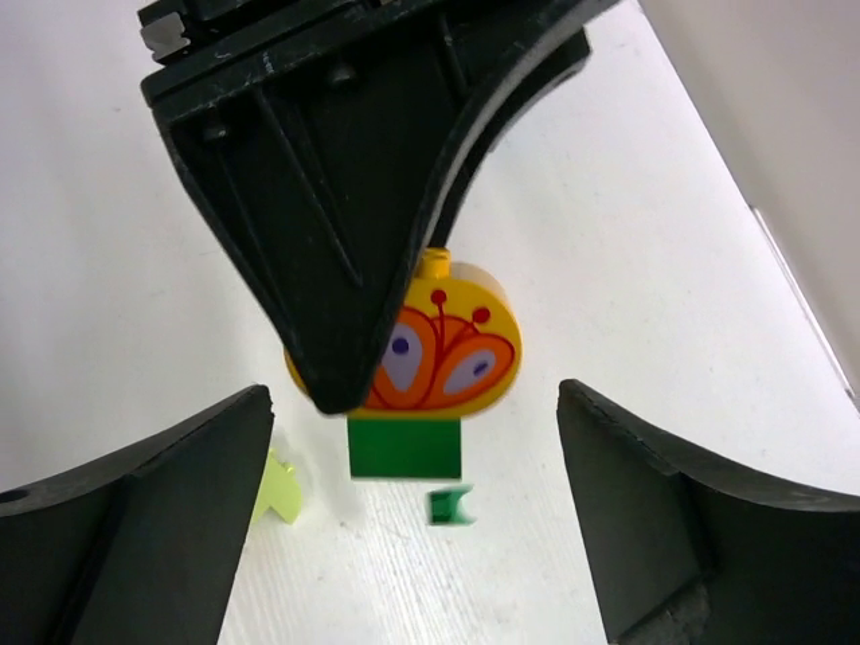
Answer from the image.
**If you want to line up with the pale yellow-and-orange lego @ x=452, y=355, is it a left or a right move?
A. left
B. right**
B.

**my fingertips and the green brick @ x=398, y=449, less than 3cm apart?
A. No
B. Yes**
B.

